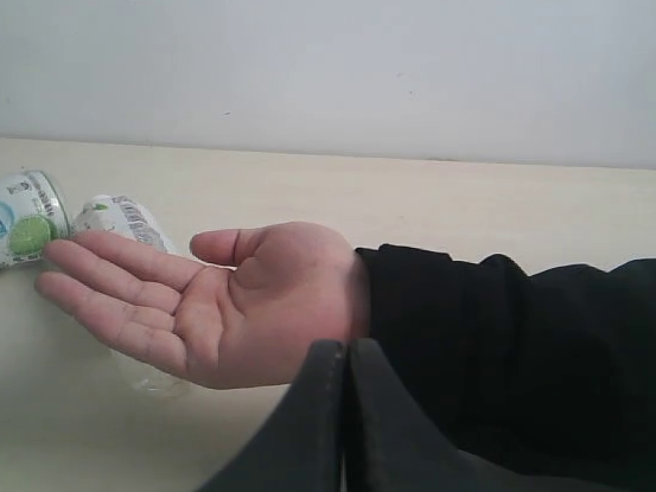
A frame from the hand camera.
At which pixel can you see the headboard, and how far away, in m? This photo doesn't show any headboard.
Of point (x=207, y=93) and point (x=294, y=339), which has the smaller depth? I'd say point (x=294, y=339).
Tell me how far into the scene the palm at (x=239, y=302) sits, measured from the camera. 0.273 m or so.
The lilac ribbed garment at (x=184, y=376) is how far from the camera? I'd need a view that shows the lilac ribbed garment, and this one doesn't.
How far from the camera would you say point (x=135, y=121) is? Somewhere near 0.694 m.
